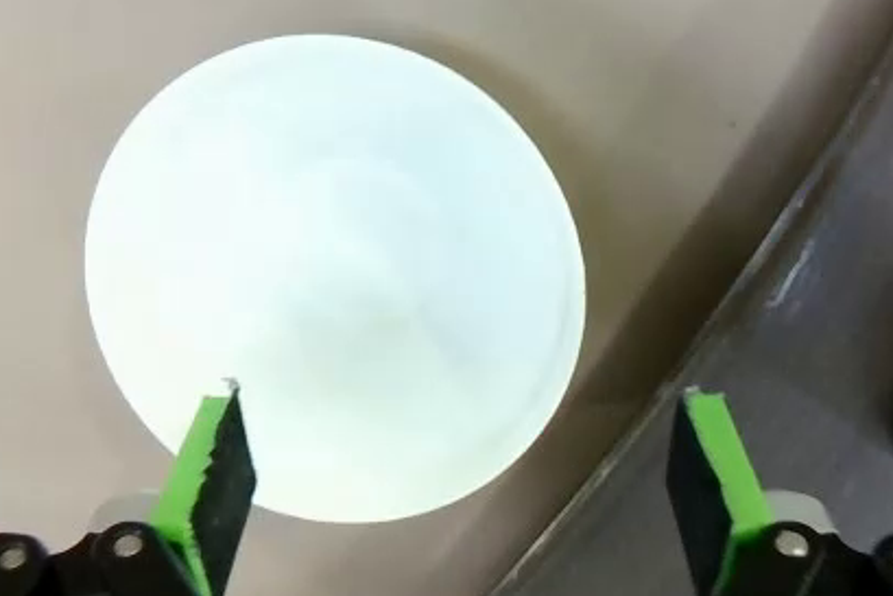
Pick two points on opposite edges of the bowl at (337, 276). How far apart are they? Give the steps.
Actual span ≈ 11.0 cm
Edge pixels: (117, 142), (555, 409)
Span in the image = √((555 − 117)² + (409 − 142)²) = 513 px
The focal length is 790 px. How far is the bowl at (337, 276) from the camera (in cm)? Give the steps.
Depth = focal length × actual span ÷ span in the image = 790 × 11.0 ÷ 513 = 16.9 cm
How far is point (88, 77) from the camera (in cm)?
21.4
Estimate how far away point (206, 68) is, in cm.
15.4
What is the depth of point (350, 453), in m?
0.174
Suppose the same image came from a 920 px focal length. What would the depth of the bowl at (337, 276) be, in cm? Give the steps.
Depth = focal length × actual span ÷ span in the image = 920 × 11.0 ÷ 513 = 19.7 cm
